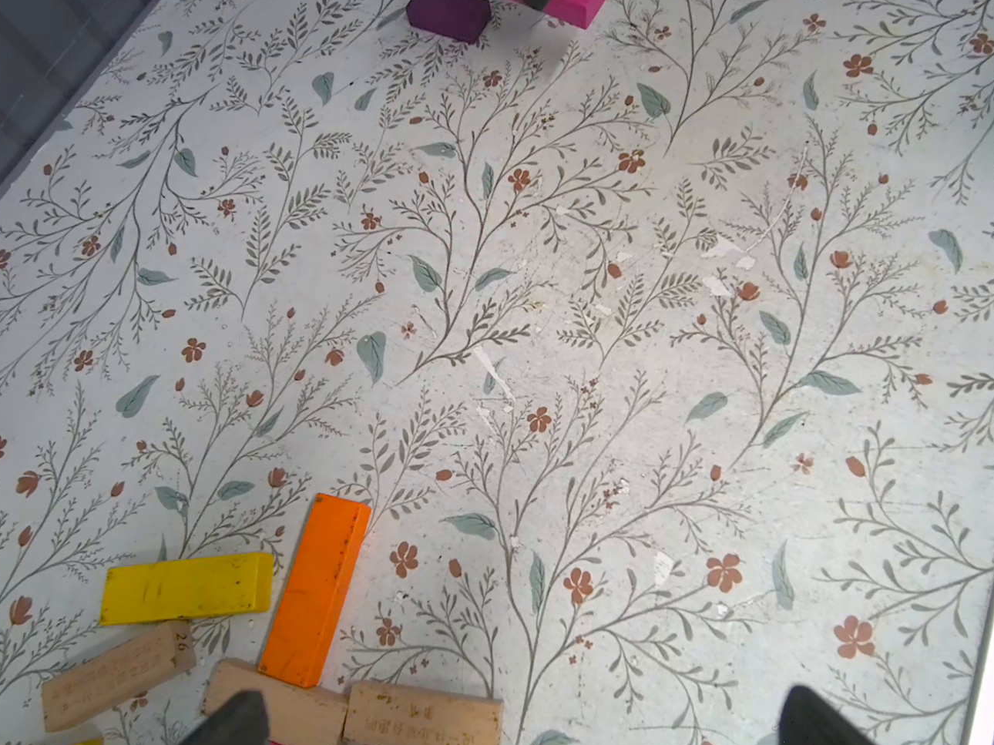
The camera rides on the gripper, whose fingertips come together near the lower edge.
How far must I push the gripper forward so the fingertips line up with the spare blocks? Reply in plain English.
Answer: 0.142 m from the fingertips.
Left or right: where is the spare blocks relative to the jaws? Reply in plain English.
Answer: Easy: left.
